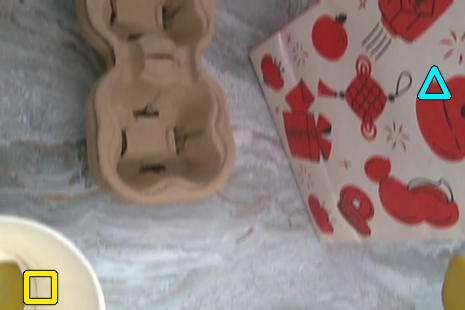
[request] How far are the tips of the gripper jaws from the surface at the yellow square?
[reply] Roughly 20.3 cm.
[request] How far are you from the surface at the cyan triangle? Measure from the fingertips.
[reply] 23.8 cm from the fingertips.
